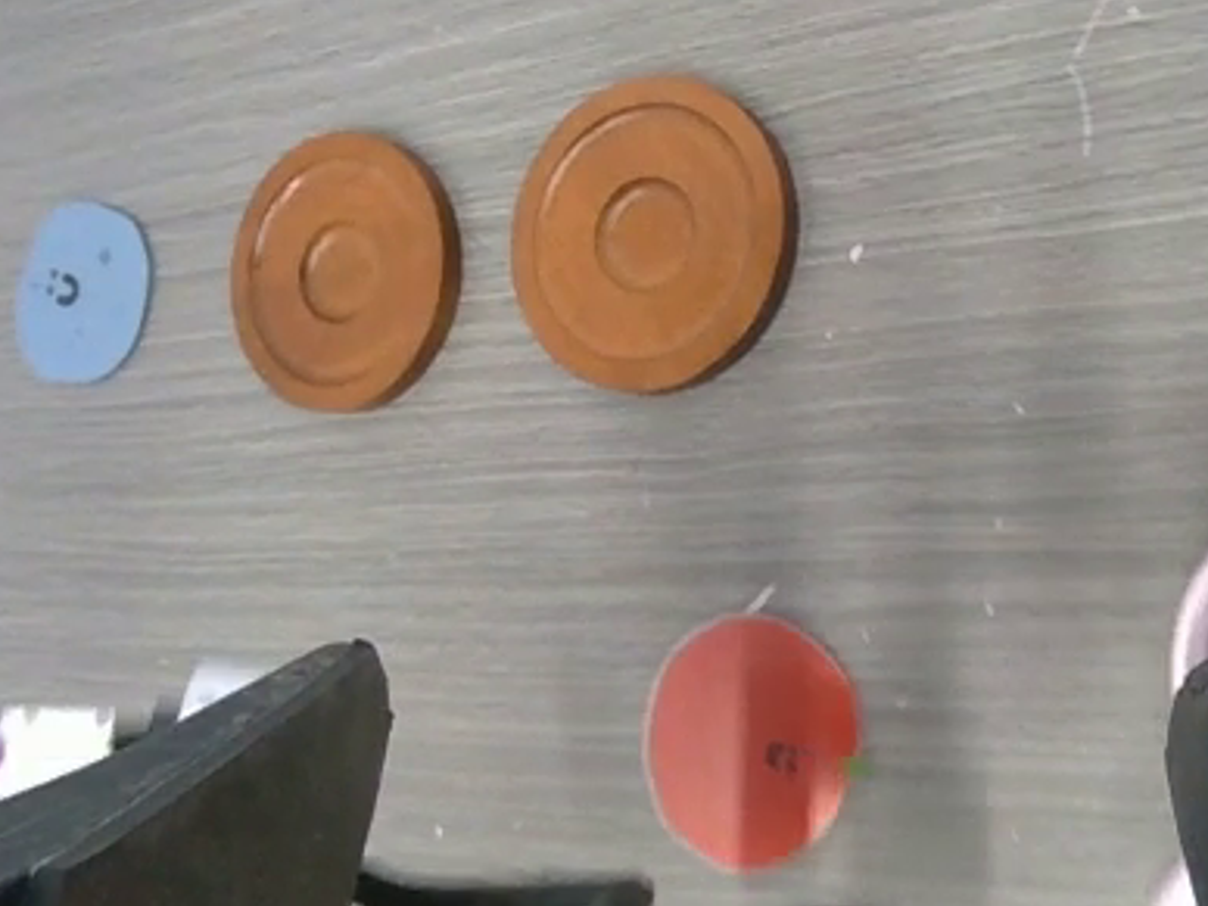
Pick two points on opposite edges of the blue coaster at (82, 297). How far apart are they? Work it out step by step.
Actual span ≈ 7.9 cm
Edges: (84, 203), (84, 381)
Span in the image = 381 - 203 = 178 px
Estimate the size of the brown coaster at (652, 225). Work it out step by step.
Actual span ≈ 10.8 cm
Edges: (652, 79), (652, 393)
Span in the image = 393 - 79 = 314 px
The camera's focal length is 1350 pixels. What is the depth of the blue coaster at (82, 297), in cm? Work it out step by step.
Distance from the camera = focal length * actual span / span in the image = 1350 * 7.9 / 178 = 59.9 cm
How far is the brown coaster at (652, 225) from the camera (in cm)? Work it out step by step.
Distance from the camera = focal length * actual span / span in the image = 1350 * 10.8 / 314 = 46.4 cm
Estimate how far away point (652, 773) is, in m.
0.472
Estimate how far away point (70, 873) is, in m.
0.085
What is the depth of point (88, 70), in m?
0.600
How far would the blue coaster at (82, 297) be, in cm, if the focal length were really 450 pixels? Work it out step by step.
Distance from the camera = focal length * actual span / span in the image = 450 * 7.9 / 178 = 20.0 cm
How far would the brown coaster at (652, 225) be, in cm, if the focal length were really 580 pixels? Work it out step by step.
Distance from the camera = focal length * actual span / span in the image = 580 * 10.8 / 314 = 19.9 cm
